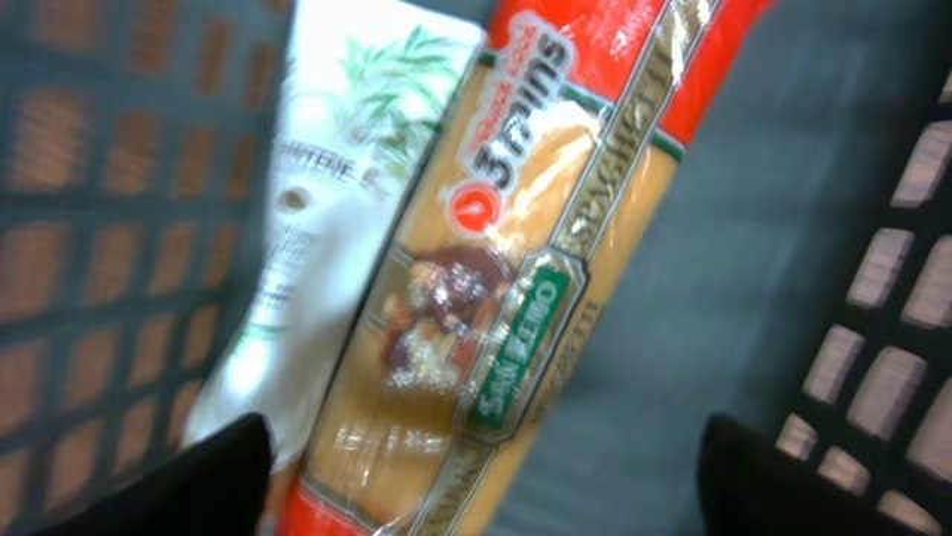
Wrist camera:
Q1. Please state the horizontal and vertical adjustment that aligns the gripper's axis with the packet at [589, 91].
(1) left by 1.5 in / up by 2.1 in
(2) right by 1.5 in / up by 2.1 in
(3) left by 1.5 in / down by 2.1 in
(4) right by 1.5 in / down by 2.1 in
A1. (2) right by 1.5 in / up by 2.1 in

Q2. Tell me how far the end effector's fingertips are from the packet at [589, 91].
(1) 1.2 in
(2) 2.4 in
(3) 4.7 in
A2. (3) 4.7 in

